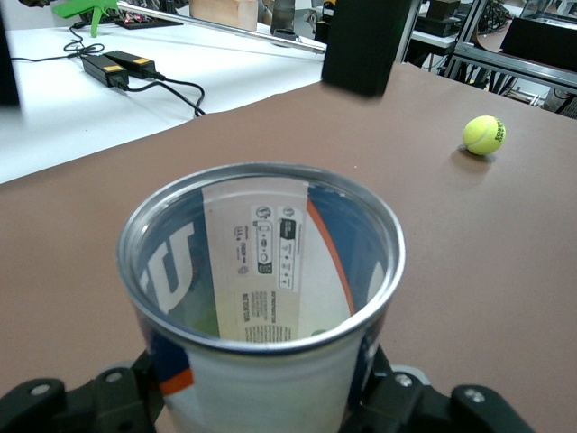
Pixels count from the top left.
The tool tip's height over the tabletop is 11.9 cm.
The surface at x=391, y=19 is 24.2 cm above the tabletop.
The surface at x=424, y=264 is 0.0 cm above the tabletop.
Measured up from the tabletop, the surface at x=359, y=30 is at 23.4 cm.
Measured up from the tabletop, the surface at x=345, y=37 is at 22.9 cm.
